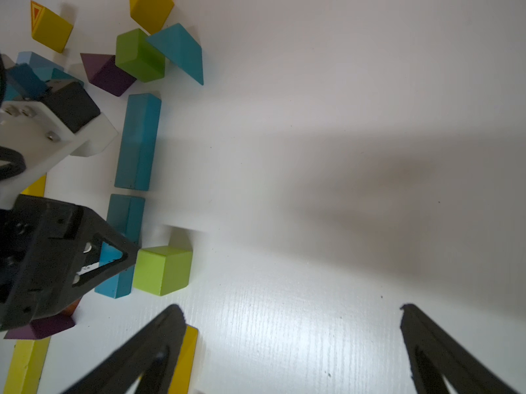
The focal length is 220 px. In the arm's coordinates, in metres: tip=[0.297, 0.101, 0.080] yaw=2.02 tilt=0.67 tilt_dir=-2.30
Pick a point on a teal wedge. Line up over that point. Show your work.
Teal wedge: at (181, 50)
Spot straight below the gripper: (314, 282)
Error right in the picture ≈ -0.111 m
Error up in the picture ≈ 0.181 m
Picture right, in the arm's axes = (cos(yaw), sin(yaw)) = (cos(2.02), sin(2.02)) = (-0.434, 0.901)
Picture up, in the arm's axes = (-sin(yaw), cos(yaw)) = (-0.901, -0.434)
Move = error right × picture right + error up × picture up = -0.111 × (-0.434, 0.901) + 0.181 × (-0.901, -0.434) = (-0.115, -0.179) m
New position = tip + move = (0.297, 0.101) + (-0.115, -0.179) = (0.182, -0.078) m
Length of the move = √((-0.115)² + (-0.179)²) = 0.213 m
Lined up before the move (within 0.02 m)? 0.213 ≥ 0.02, so no
